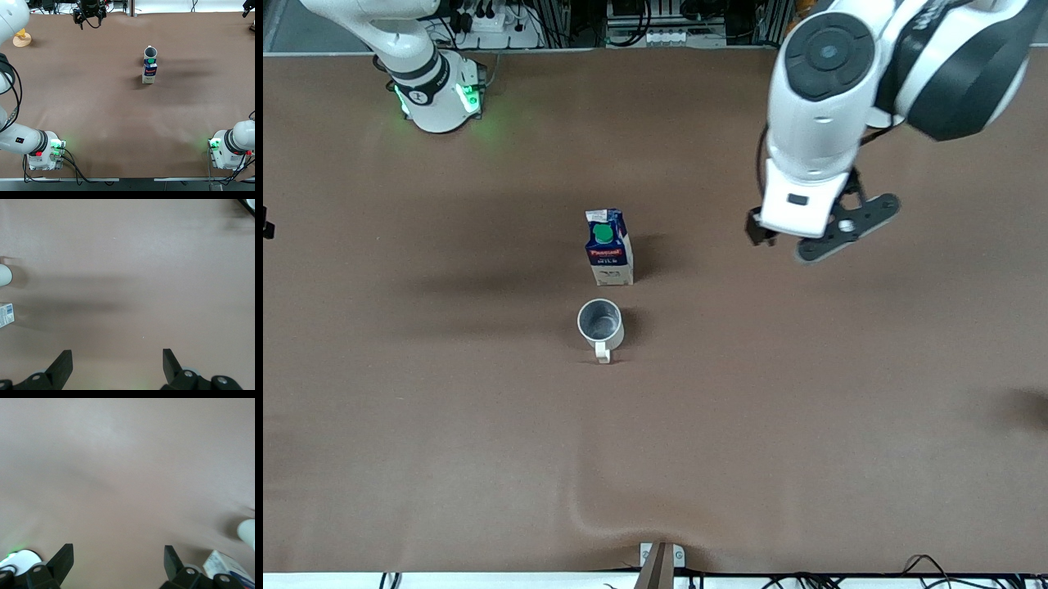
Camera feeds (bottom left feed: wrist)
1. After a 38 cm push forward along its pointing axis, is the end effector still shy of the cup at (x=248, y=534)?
no
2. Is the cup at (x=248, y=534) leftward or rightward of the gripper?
right
